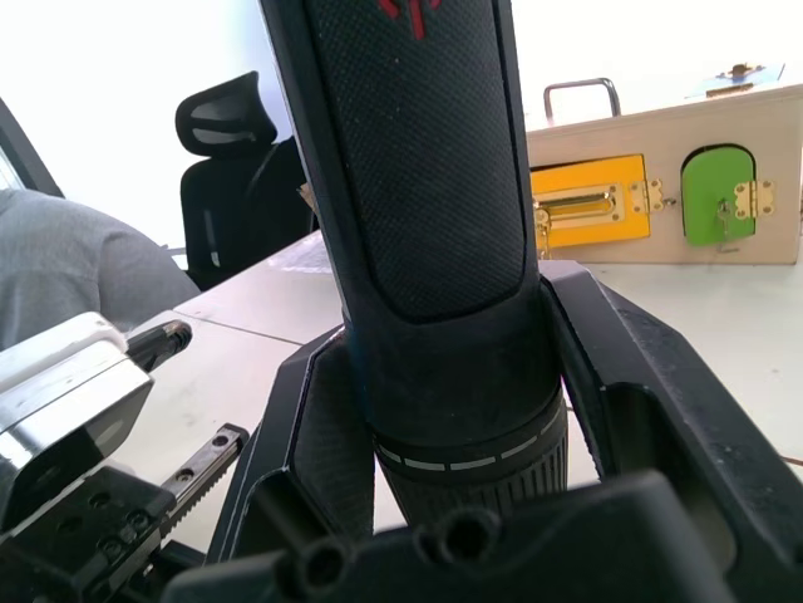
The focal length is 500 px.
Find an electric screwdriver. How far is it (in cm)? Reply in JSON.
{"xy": [403, 93], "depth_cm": 6.0}
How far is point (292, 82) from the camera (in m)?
0.060
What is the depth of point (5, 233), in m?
0.818
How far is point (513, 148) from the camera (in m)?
0.066
